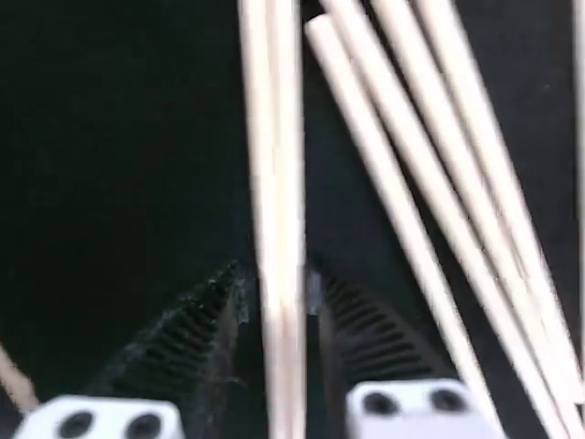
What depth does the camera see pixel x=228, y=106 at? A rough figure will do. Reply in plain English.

Measured from the camera, pixel x=228, y=106 is 10 cm away.

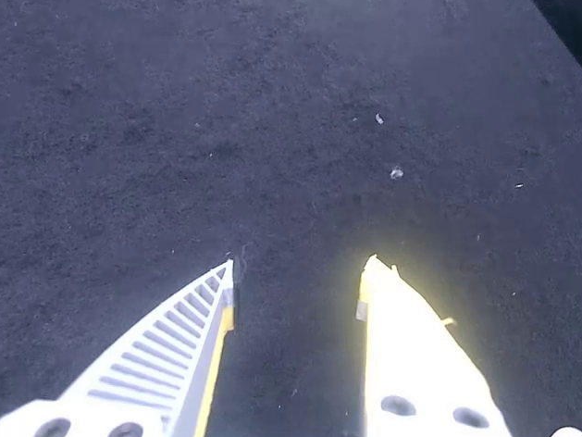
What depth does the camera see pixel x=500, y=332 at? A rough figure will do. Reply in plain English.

Measured from the camera, pixel x=500, y=332 is 26 cm away.

